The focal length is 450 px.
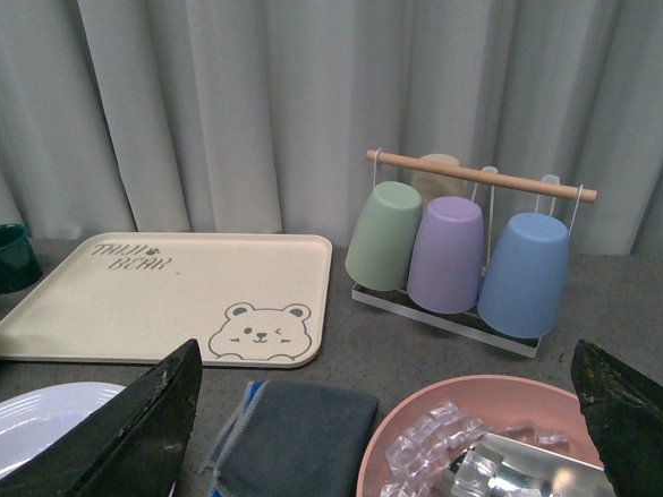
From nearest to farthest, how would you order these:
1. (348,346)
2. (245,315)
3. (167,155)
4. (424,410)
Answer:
(424,410), (348,346), (245,315), (167,155)

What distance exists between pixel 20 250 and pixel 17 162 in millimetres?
162

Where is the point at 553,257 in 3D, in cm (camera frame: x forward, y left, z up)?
(39.5, -19.7, -0.8)

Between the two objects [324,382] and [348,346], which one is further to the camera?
[348,346]

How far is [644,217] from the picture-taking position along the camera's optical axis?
25.79 inches

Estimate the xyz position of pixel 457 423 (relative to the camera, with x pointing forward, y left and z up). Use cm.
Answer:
(32.1, -9.0, -12.6)

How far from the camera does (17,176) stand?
2.284 feet

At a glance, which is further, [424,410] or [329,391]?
[329,391]

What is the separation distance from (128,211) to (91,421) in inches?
27.18

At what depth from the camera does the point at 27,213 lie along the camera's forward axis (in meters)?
0.733

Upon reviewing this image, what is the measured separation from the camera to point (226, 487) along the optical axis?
13.91 inches

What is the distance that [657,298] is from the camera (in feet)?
1.878

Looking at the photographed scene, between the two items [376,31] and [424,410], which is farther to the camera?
[376,31]

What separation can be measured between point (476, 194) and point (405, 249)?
132 millimetres

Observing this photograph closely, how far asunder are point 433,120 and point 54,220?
61.0cm

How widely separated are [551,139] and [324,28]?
327 millimetres

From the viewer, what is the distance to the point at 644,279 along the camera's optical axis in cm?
61.1

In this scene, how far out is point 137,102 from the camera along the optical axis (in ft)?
1.913

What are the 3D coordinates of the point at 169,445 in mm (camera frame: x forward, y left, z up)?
(85, 31, -37)

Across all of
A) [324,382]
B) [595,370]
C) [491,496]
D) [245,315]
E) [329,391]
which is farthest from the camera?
[245,315]

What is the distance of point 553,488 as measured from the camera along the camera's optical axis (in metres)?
0.276

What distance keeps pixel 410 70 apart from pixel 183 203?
1.264 feet

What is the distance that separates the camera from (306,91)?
1.928 feet
